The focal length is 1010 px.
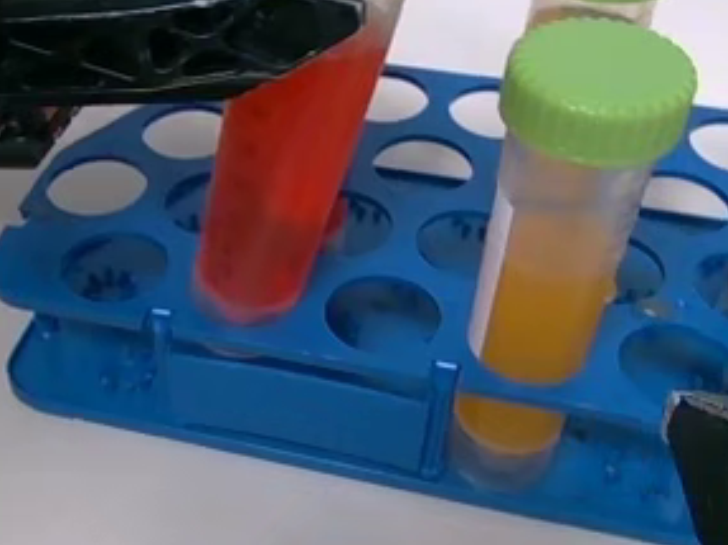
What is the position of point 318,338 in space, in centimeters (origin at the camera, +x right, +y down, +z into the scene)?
(-1.1, 1.6, 23.6)

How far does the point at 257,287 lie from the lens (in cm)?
23.8

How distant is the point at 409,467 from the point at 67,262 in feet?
0.34

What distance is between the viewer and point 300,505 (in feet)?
0.81

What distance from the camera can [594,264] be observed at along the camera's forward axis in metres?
0.22

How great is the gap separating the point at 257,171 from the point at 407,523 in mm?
94

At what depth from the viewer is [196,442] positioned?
0.843 feet

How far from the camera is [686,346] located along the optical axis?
0.25 metres

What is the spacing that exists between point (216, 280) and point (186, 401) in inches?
1.33

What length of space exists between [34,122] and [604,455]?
0.16 m

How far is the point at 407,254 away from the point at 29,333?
0.11m

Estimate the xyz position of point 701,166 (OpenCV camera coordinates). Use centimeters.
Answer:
(9.5, -3.0, 30.4)

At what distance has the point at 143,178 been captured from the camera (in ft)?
0.96

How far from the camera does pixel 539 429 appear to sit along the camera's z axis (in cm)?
24.4

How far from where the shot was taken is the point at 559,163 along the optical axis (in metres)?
0.20

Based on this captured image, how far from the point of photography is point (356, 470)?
0.827 ft

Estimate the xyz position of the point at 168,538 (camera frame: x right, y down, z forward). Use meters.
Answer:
(-0.048, 0.065, 0.237)

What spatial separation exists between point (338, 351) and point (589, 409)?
0.06m
